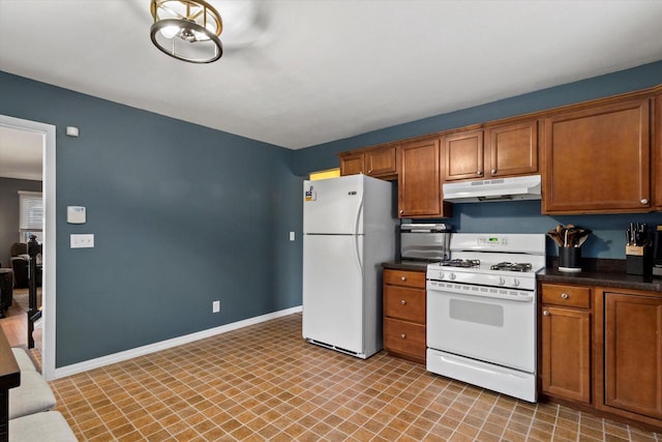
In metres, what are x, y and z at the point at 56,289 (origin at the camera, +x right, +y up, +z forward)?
(-2.29, -0.57, 2.74)

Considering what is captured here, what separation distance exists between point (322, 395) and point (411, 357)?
101 cm

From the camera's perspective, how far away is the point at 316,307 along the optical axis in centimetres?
352

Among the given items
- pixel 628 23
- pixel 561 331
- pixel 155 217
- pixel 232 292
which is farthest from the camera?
pixel 232 292

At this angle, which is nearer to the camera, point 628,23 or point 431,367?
point 628,23

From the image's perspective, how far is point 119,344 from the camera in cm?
311

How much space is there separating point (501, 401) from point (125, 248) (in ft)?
11.3

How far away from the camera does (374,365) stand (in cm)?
301

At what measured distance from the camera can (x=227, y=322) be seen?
400 cm

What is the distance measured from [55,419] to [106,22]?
203 cm

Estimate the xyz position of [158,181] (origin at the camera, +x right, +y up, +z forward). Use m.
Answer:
(-1.78, 0.41, 3.40)

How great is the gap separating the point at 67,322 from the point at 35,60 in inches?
81.2

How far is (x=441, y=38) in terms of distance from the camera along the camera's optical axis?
81.4 inches

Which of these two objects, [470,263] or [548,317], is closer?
[548,317]

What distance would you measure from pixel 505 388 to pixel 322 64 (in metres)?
2.71

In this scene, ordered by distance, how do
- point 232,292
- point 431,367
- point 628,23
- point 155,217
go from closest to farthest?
point 628,23, point 431,367, point 155,217, point 232,292

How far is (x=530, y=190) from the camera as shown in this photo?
102 inches

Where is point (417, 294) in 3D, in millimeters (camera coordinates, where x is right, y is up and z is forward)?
(787, -669, 2998)

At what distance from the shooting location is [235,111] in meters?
3.33

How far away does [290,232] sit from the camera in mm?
4824

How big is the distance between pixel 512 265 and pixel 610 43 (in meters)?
1.64

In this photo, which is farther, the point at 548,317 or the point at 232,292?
the point at 232,292

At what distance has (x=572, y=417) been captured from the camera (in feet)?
7.13
